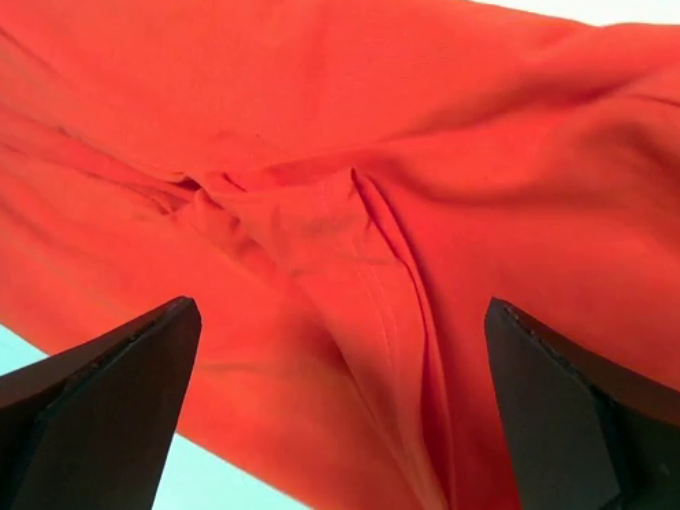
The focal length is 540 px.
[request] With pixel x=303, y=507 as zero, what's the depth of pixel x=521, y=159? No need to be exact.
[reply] -2 inches
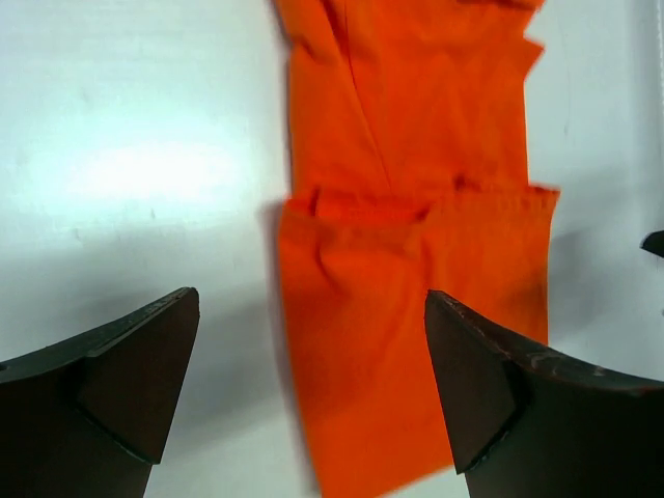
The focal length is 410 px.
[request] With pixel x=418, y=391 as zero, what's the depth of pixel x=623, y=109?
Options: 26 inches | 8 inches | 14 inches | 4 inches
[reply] 4 inches
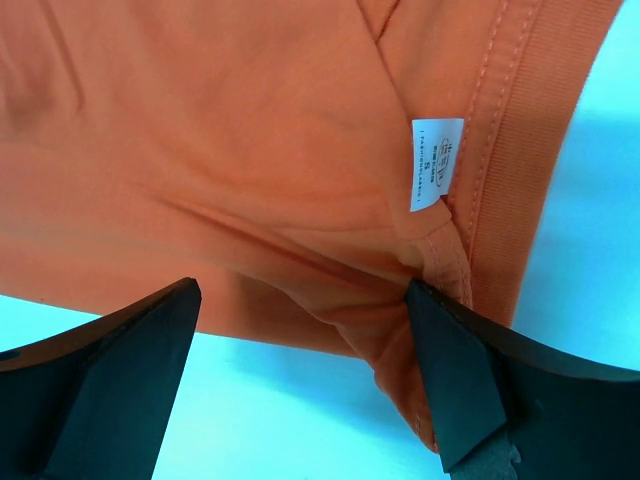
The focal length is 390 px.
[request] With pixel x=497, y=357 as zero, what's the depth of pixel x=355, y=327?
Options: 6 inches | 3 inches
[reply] 3 inches
